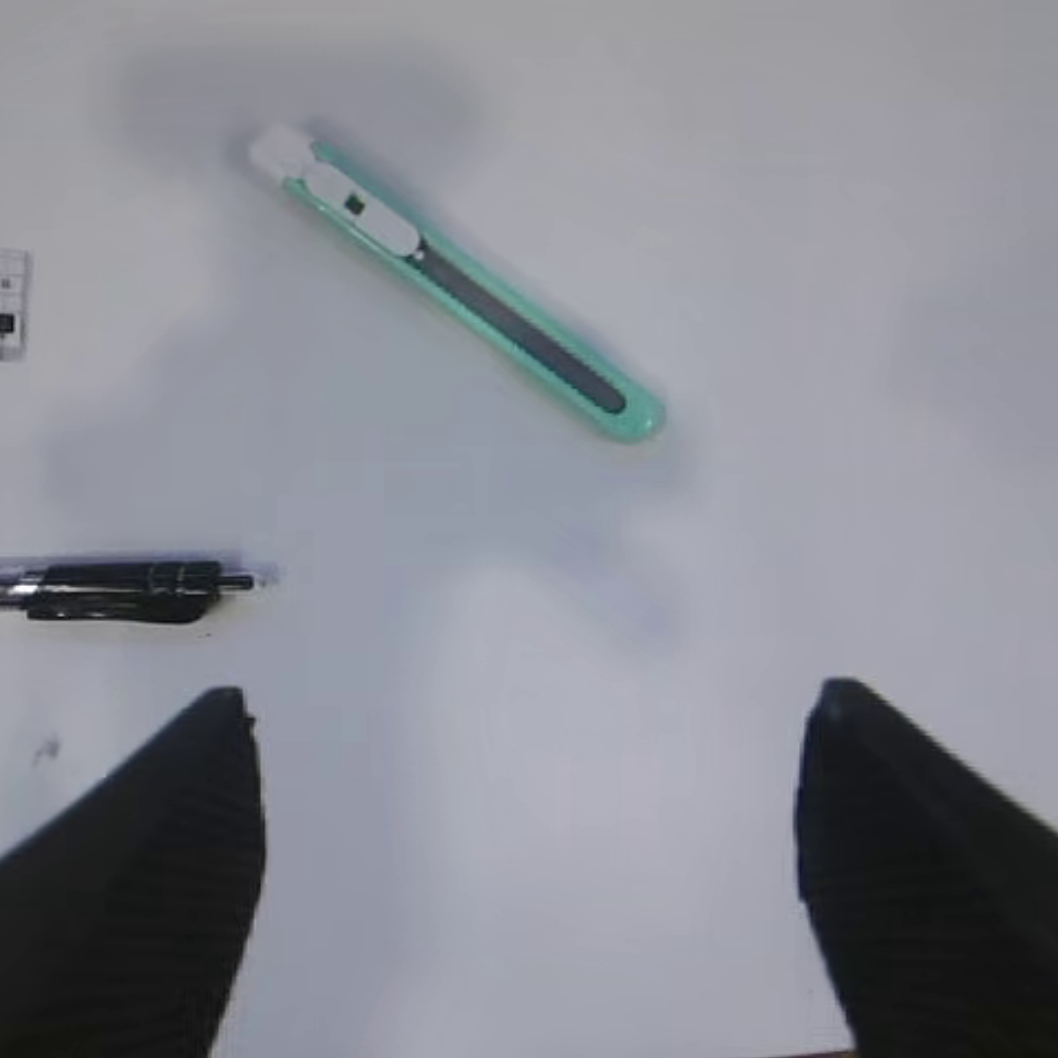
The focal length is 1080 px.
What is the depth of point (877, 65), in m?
0.296
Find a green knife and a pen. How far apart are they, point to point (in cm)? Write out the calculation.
Green knife: at (458, 286), depth ~ 28.4 cm
Pen: at (45, 590), depth ~ 27.7 cm
Offset in the image plane ~ 13.1 cm
Depth offset = 28.4 - 27.7 = 0.7 cm
Distance = sqrt(offset in the image plane**2 + depth offset**2) = sqrt(13.1**2 + 0.7**2) = 13.1 cm
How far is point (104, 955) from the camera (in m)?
0.079
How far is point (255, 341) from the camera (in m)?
0.291
